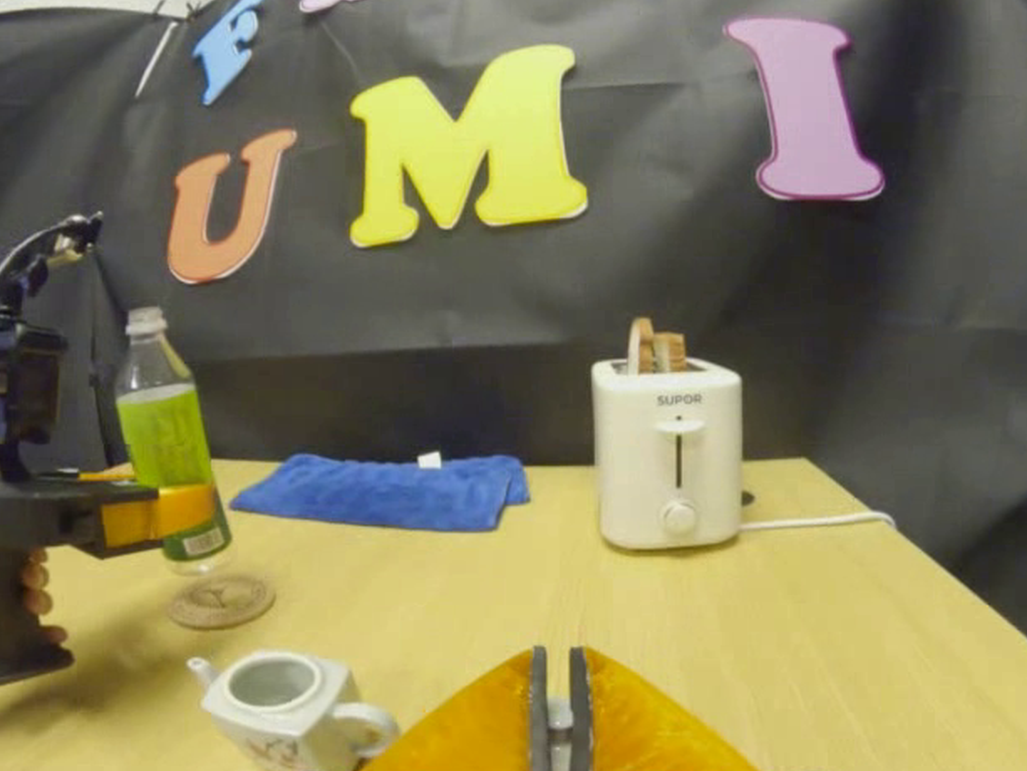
> Tell me the width of the white toaster in the real world. Roughly is fine.
roughly 0.13 meters
> Estimate the distance between the camera and the blue cloth. Roughly is fine.
roughly 0.63 meters
> How far away from the viewer does the white toaster sit? Roughly is fine.
roughly 0.44 meters
